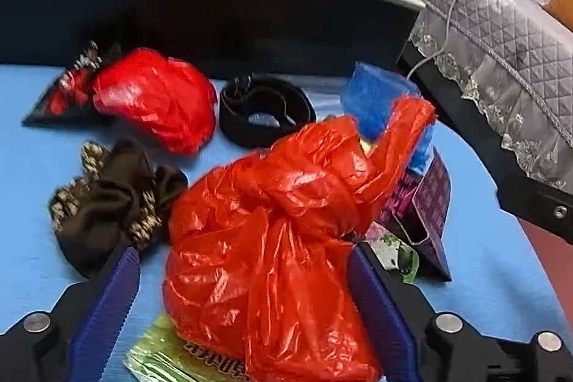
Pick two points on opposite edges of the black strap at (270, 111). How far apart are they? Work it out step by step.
Physical span ~ 6.0 cm
Edges: (219, 111), (314, 111)
Span in pixels = 314 - 219 = 95 px
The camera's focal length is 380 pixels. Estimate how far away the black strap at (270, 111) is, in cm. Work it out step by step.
Distance = focal length * physical span / span in pixels = 380 * 6.0 / 95 = 24.0 cm
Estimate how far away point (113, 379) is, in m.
0.123
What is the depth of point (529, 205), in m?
0.131
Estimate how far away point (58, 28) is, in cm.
23.9
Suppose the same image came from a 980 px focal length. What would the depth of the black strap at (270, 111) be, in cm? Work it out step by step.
Distance = focal length * physical span / span in pixels = 980 * 6.0 / 95 = 61.9 cm
